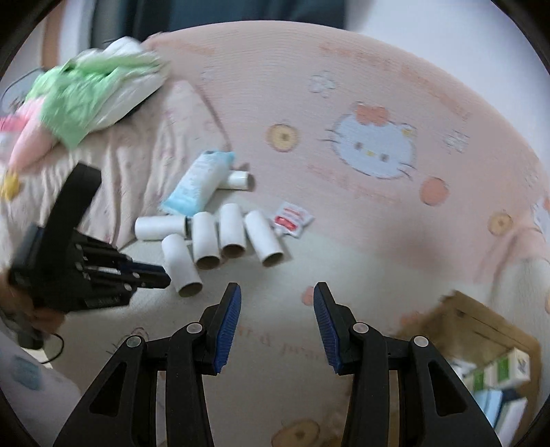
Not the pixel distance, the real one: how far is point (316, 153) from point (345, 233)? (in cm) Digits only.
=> 18.3
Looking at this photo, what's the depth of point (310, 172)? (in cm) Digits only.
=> 44.2
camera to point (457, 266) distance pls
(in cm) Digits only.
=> 38.3
